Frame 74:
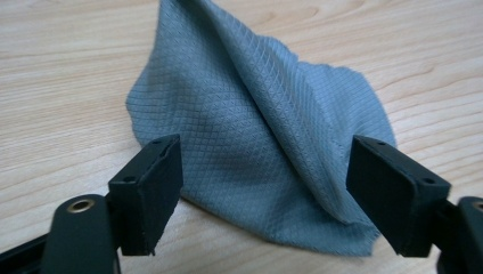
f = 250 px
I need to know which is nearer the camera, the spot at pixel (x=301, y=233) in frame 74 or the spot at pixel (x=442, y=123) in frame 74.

I'd say the spot at pixel (x=301, y=233) in frame 74.

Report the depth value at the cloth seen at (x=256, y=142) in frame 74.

10.4 cm.

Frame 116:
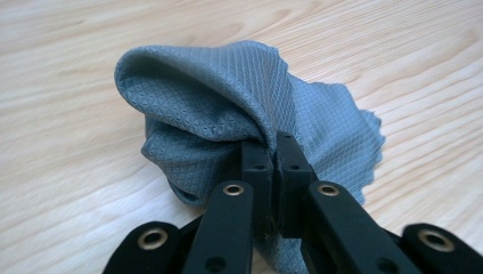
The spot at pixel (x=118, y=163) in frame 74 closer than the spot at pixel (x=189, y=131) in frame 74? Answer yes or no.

No

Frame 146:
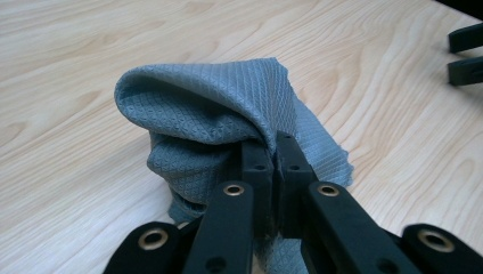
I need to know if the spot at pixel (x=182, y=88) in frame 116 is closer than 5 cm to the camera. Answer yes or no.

No

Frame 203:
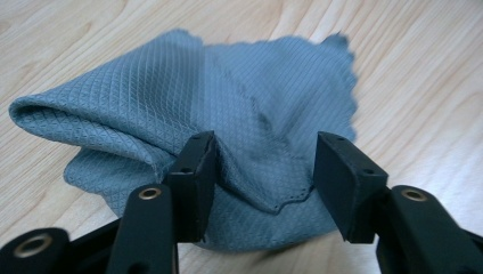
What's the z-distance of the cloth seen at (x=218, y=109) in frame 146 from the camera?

Roughly 9.7 cm.

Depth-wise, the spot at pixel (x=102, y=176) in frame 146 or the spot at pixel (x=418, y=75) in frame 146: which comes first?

Should be the spot at pixel (x=102, y=176) in frame 146.

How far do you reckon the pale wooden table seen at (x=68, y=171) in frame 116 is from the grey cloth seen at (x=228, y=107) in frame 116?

About 9.9 cm.

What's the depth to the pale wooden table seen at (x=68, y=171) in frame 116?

It's 13.2 cm away.

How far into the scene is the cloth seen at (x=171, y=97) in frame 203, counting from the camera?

11.0 cm from the camera.

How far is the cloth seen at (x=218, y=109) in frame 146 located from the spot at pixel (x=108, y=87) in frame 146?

About 13.6 cm, straight-line.

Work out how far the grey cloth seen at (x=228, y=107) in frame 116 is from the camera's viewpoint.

Around 9.5 cm.

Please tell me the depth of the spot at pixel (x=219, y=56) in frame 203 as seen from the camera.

Maybe 14.5 cm.

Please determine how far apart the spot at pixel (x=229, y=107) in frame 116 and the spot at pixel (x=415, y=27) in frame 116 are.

The distance is about 21.8 cm.

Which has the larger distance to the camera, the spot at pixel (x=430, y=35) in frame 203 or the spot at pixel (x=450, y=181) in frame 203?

The spot at pixel (x=430, y=35) in frame 203 is deeper.

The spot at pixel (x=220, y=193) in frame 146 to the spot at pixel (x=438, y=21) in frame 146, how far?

It's about 41.4 cm.

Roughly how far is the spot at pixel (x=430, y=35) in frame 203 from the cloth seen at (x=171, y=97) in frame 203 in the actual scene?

It comes to 15.0 cm.

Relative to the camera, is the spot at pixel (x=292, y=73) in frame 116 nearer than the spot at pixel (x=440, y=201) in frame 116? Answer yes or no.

No

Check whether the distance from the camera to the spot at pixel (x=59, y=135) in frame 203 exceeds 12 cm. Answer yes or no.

No

